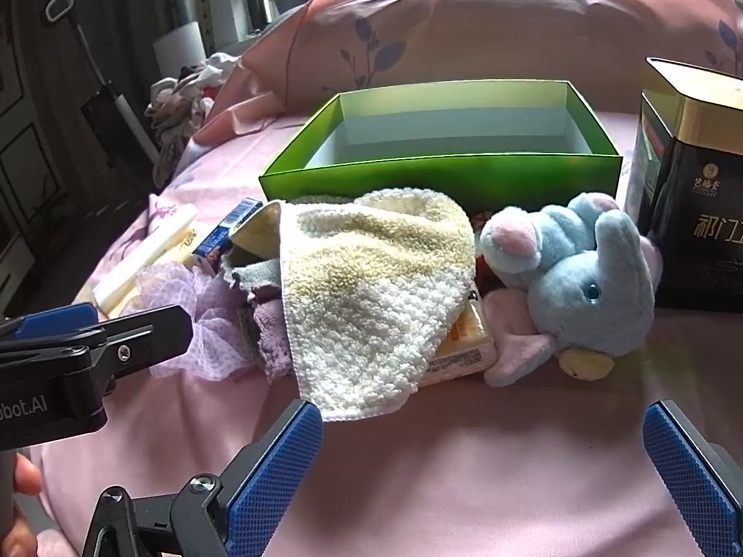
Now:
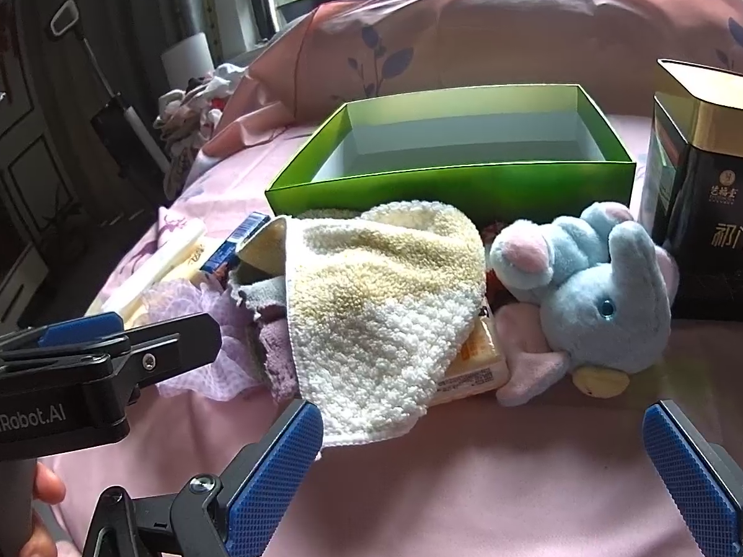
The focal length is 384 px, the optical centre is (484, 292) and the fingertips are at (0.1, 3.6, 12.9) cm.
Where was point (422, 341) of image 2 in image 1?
[414, 320]
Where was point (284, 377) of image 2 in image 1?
[278, 355]
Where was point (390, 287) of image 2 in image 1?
[383, 268]
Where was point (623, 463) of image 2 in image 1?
[607, 444]
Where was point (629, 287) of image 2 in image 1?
[614, 272]
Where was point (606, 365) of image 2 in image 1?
[591, 347]
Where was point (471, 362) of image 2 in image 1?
[461, 343]
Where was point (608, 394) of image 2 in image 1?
[592, 377]
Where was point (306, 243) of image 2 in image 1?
[300, 226]
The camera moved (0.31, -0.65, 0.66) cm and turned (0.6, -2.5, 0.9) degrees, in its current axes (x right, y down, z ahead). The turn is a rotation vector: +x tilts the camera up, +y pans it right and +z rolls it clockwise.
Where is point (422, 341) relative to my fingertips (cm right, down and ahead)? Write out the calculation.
Match in image 1: (414, 320)
Lens distortion: small
Without the rotation = (414, 320) rotated by (-0.6, 2.5, -0.9) degrees = (432, 325)
Shift in y = 325 - 341 = -16 px
Pixels from centre = 325 - 292 = 33 px
Depth = (focal length · move down - pixels from centre · move ahead) / shift = (384 · (-0.65) - 33 · 0.66) / (-16) = (-249.6 - 21.78) / (-16) = -271.38 / (-16) = 17.0 cm
Right of the camera = (x - centre x) · depth / focal length = (422 - 484) · 17.0 / 384 = -2.7 cm
Down from the camera = (y - centre y) · depth / focal length = (341 - 292) · 17.0 / 384 = 2.2 cm
Offset = (right, down, depth) - fingertips = (-2.7, 2.2, 17.0) - (0.1, 3.6, 12.9) = (-2.8, -1.4, 4.1) cm
Between the fingers? no
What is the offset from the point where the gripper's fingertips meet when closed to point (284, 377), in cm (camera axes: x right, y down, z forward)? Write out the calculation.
Match in image 1: (278, 355)
Lens distortion: noticeable, but triangulation still works here
Without the rotation = (278, 355) rotated by (-0.6, 2.5, -0.9) degrees = (300, 361)
Shift in x = 300 - 284 = 16 px
Pixels from centre = 300 - 484 = -184 px
Depth = (focal length · move right - pixels from centre · move ahead) / shift = (384 · 0.31 - (-184) · 0.66) / 16 = (119.04 - (-121.44)) / 16 = 240.48 / 16 = 15.0 cm
Right of the camera ≈ -8.8 cm
Down from the camera ≈ 3.8 cm
Offset = (right, down, depth) - fingertips = (-8.8, 3.8, 15.0) - (0.1, 3.6, 12.9) = (-8.9, 0.2, 2.1) cm
Between the fingers? no
